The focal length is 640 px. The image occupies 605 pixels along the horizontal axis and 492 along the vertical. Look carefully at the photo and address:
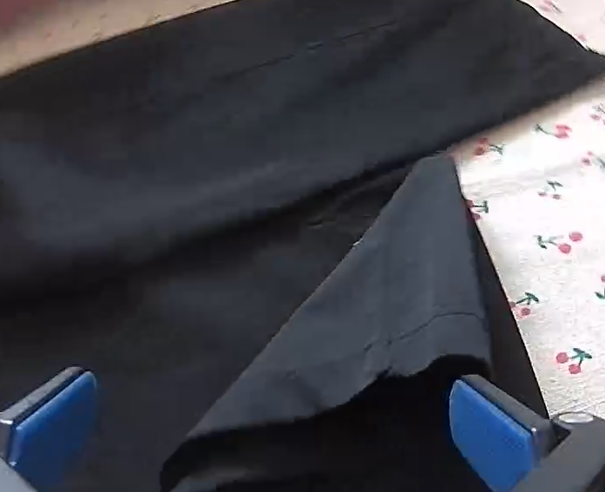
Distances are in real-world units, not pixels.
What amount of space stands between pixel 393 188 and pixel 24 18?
0.436 meters

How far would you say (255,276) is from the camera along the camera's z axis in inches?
10.00

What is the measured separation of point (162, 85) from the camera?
0.386 metres

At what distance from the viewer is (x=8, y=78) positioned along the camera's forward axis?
440 mm

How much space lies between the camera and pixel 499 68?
0.317 m

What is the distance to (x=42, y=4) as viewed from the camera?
1.703 feet

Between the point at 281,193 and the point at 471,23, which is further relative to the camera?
the point at 471,23

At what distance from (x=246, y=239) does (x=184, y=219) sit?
0.094 ft

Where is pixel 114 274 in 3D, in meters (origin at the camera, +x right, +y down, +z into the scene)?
(-0.078, 0.012, 0.268)

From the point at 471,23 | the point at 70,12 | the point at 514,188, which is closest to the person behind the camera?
the point at 514,188

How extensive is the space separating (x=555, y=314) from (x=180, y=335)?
0.134 m

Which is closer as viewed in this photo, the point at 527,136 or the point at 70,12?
the point at 527,136

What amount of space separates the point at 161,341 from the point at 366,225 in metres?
0.092

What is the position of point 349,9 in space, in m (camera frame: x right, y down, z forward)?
(0.031, -0.151, 0.404)

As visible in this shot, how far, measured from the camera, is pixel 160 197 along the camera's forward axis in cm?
29.4

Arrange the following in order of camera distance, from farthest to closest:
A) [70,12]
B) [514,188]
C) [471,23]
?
1. [70,12]
2. [471,23]
3. [514,188]

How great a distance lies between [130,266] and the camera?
26.9cm

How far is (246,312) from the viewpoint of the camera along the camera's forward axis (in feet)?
0.792

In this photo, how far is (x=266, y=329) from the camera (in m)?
0.234

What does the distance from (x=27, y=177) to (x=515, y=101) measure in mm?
252

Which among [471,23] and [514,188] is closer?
[514,188]

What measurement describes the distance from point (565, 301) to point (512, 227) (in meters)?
0.042

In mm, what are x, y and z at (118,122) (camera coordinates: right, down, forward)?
(-105, -70, 362)
